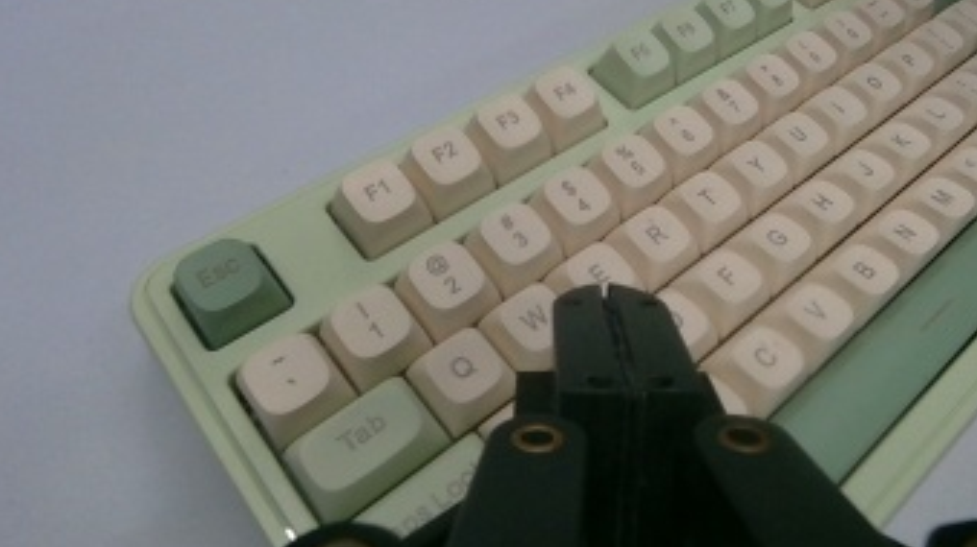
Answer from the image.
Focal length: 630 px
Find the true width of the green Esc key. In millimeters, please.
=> 19mm
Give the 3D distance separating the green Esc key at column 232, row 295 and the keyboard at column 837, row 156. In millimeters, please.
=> 161mm
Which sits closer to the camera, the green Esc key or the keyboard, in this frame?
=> the green Esc key
